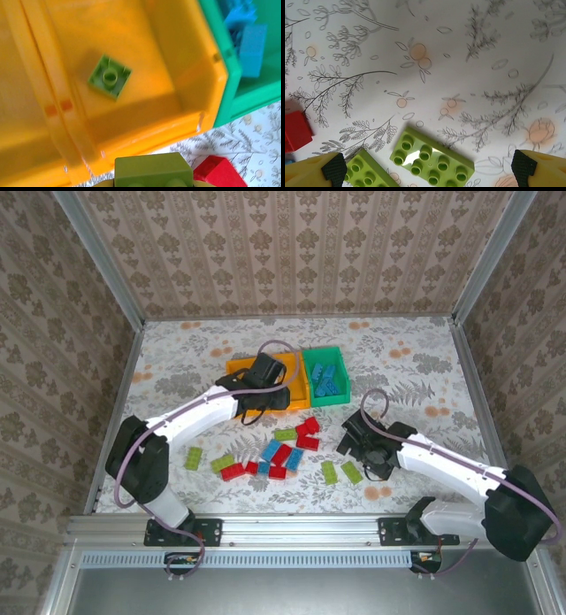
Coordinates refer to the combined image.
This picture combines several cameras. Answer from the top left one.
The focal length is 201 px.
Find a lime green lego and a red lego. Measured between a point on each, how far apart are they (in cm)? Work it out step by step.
Lime green lego: at (153, 175), depth ~ 8.1 cm
Red lego: at (221, 174), depth ~ 19.4 cm
Offset across the image ~ 7.5 cm
Depth offset = 19.4 - 8.1 = 11.3 cm
Straight-line distance = sqrt(offset across the image**2 + depth offset**2) = sqrt(7.5**2 + 11.3**2) = 13.6 cm
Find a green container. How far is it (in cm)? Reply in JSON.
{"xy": [263, 93], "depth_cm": 19.9}
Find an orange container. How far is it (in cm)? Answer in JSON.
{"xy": [137, 131], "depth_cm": 17.1}
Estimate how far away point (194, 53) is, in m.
0.165
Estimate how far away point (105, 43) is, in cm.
20.9
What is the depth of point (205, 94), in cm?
17.2
